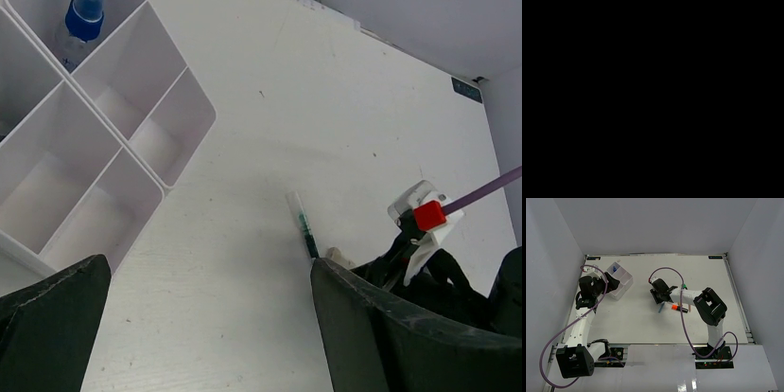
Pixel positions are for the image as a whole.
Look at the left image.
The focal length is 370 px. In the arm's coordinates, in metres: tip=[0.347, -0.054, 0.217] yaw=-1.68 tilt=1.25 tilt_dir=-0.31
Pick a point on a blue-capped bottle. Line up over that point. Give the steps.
Blue-capped bottle: pixel (78, 15)
Spot straight below the gripper: (97, 305)
Gap right in the picture ≈ -0.056 m
Gap up in the picture ≈ 0.173 m
Picture right, in the arm's axes = (cos(yaw), sin(yaw)) = (cos(-1.68), sin(-1.68)) = (-0.109, -0.994)
Picture up, in the arm's axes = (-sin(yaw), cos(yaw)) = (0.994, -0.109)
Move = gap right · picture right + gap up · picture up = -0.056 · (-0.109, -0.994) + 0.173 · (0.994, -0.109) = (0.178, 0.037) m
New position = tip + move = (0.347, -0.054) + (0.178, 0.037) = (0.525, -0.017) m
Distance to move = √(0.178² + 0.037²) = 0.182 m
Already lined up (within 0.02 m)? 0.182 ≥ 0.02, so no
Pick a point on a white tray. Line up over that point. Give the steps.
White tray: pixel (66, 79)
Spot straight below the gripper: (97, 305)
Gap right in the picture ≈ -0.057 m
Gap up in the picture ≈ 0.120 m
Picture right, in the arm's axes = (cos(yaw), sin(yaw)) = (cos(-1.68), sin(-1.68)) = (-0.109, -0.994)
Picture up, in the arm's axes = (-sin(yaw), cos(yaw)) = (0.994, -0.109)
Move = gap right · picture right + gap up · picture up = -0.057 · (-0.109, -0.994) + 0.120 · (0.994, -0.109) = (0.125, 0.044) m
New position = tip + move = (0.347, -0.054) + (0.125, 0.044) = (0.472, -0.010) m
Distance to move = √(0.125² + 0.044²) = 0.133 m
Already lined up (within 0.02 m)? 0.133 ≥ 0.02, so no
